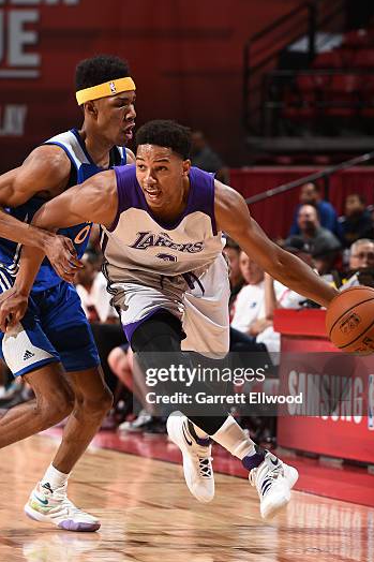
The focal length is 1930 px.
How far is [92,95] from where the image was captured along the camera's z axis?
844 cm

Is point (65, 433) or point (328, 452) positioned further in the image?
point (328, 452)

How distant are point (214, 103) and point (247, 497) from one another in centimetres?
1664

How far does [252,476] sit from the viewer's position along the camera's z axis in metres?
7.97

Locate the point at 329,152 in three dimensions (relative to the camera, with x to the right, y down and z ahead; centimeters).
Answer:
(187, -168, 2525)

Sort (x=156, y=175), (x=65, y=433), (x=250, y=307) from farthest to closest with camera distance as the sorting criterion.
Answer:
(x=250, y=307) → (x=65, y=433) → (x=156, y=175)

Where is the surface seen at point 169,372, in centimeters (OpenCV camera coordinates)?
(-8, 41, 865)

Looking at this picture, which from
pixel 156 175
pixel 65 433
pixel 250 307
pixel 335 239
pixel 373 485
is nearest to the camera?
pixel 156 175

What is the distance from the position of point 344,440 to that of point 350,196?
7.01 m

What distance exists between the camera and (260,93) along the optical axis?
88.1ft

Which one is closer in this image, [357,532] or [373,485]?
[357,532]

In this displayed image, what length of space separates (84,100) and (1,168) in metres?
18.6

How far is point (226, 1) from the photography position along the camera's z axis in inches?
1047

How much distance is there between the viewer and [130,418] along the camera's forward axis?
52.8 ft

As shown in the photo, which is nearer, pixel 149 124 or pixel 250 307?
pixel 149 124

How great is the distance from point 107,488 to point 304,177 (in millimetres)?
11581

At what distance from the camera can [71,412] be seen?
27.4 ft

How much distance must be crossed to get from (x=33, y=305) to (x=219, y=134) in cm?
1837

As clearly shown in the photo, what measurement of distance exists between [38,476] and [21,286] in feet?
12.4

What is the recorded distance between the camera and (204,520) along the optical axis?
29.7 feet

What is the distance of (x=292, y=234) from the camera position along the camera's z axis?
61.5 ft

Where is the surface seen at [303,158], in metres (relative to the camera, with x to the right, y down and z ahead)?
(1.50, -1.57, 24.68)

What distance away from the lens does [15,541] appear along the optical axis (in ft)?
26.3
